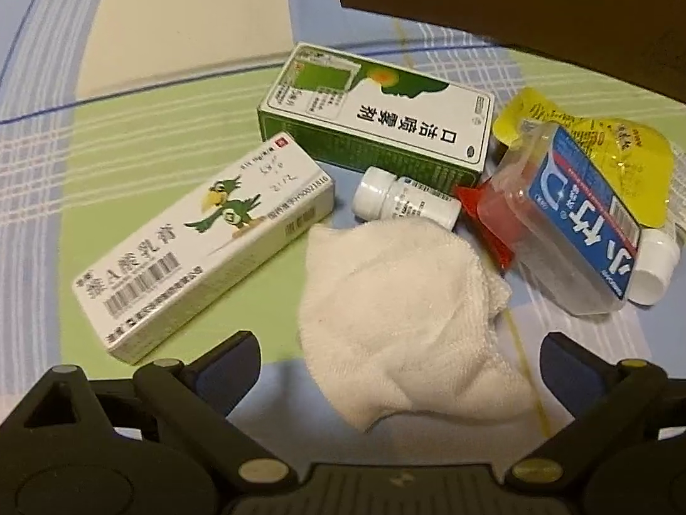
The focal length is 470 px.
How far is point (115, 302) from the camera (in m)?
0.17
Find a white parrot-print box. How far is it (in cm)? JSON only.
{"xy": [200, 259], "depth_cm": 18.3}
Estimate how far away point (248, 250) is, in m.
0.19
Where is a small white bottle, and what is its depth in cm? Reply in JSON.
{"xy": [401, 202], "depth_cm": 21.1}
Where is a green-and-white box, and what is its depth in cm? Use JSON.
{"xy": [376, 120], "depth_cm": 22.5}
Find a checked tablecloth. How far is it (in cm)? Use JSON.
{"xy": [162, 14], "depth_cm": 27.2}
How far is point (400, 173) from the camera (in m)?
0.23
